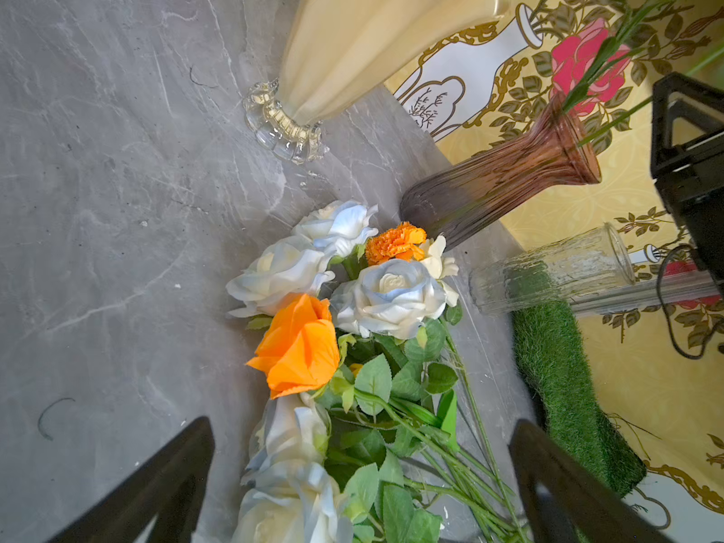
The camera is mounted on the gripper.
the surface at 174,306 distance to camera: 22.4 cm.
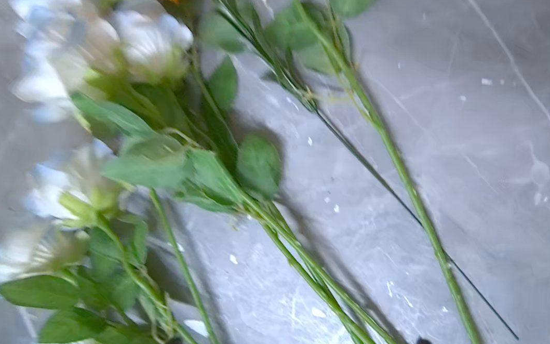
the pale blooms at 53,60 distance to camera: 23.4 cm.
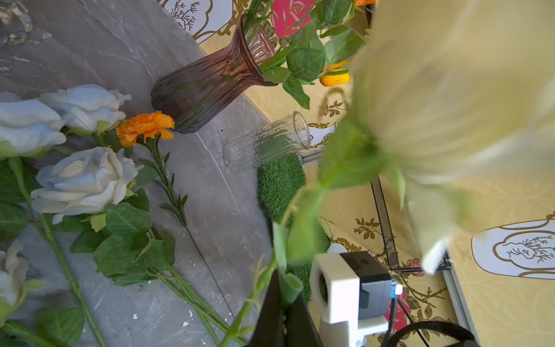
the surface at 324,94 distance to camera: 66.9 cm.
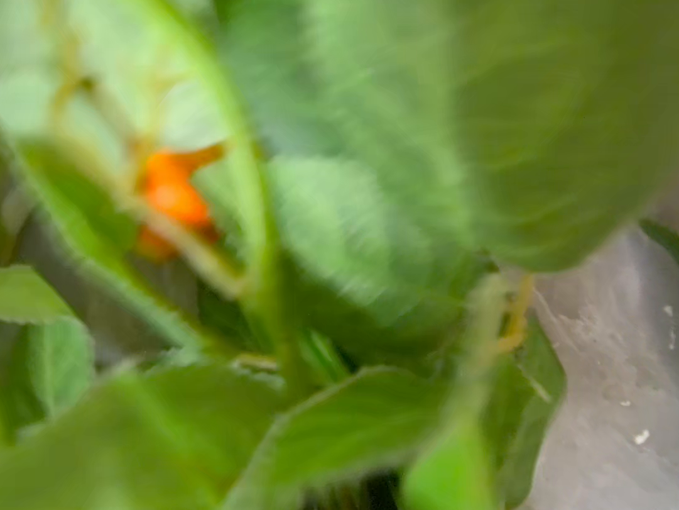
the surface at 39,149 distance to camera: 7.3 cm.
